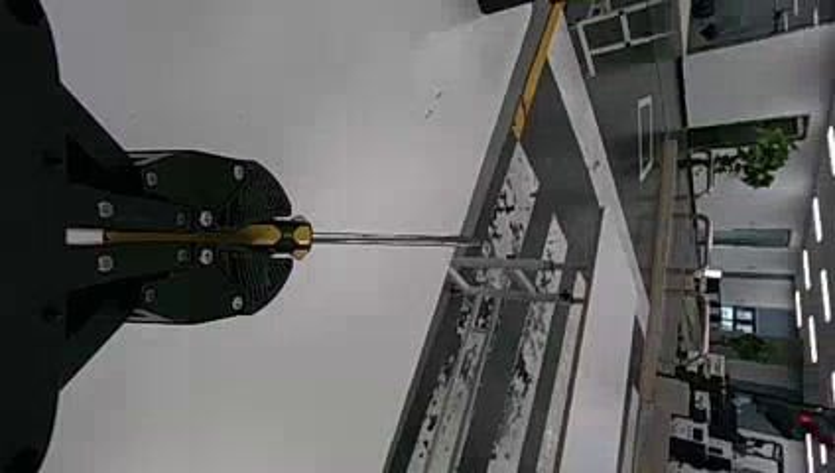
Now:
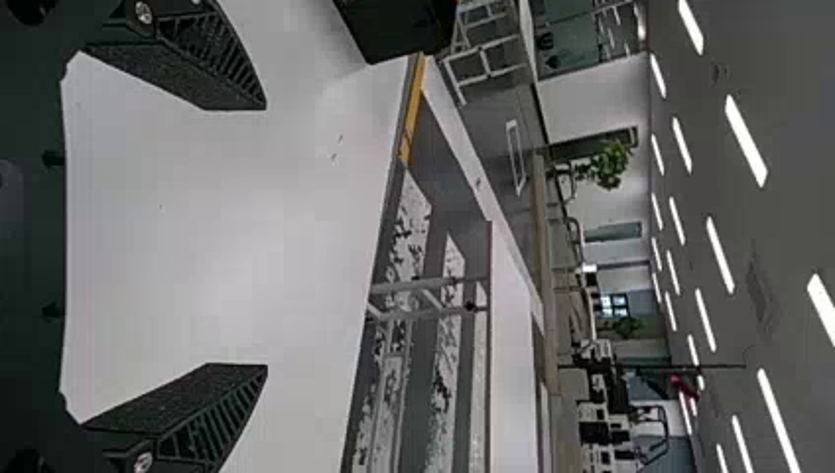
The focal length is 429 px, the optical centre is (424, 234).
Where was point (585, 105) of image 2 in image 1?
[743, 86]
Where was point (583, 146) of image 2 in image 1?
[732, 134]
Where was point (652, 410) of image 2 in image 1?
[766, 446]
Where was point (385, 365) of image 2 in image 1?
[467, 339]
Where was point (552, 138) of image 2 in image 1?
[692, 121]
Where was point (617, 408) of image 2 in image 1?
[720, 433]
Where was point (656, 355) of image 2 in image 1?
[782, 386]
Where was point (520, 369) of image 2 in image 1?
[612, 375]
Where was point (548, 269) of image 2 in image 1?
[662, 267]
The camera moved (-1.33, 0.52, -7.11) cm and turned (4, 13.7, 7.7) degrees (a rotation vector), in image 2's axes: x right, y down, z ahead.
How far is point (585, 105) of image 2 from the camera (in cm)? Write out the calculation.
Match in image 1: (743, 86)
Lens distortion: small
Corrected for the turn = (743, 86) rotated by (-4, -13.7, -7.7) degrees = (584, 106)
Disparity in x = 584 - 585 = -1 px, too small to triangulate
Depth by eye: about 920.0 cm
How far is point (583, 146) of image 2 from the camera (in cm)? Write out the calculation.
Match in image 1: (732, 134)
Lens distortion: small
Corrected for the turn = (732, 134) rotated by (-4, -13.7, -7.7) degrees = (583, 147)
Disparity in y = 147 - 146 = 1 px, too small to triangulate
Depth by eye: about 981.9 cm
